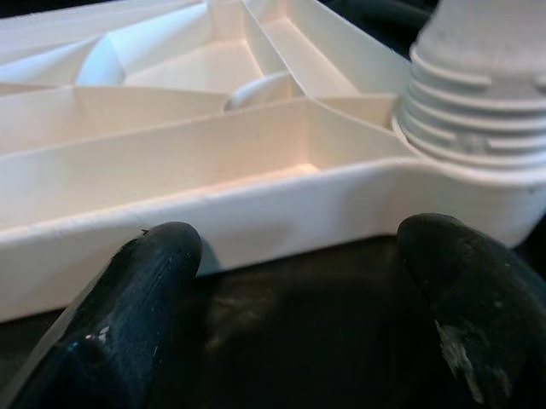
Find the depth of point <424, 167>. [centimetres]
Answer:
9.9 centimetres
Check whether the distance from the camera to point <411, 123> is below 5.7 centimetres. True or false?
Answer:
false
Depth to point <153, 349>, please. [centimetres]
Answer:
6.9 centimetres
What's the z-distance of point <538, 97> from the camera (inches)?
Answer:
3.2 inches
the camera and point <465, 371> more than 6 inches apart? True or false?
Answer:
false
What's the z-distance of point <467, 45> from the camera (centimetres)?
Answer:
8.6 centimetres
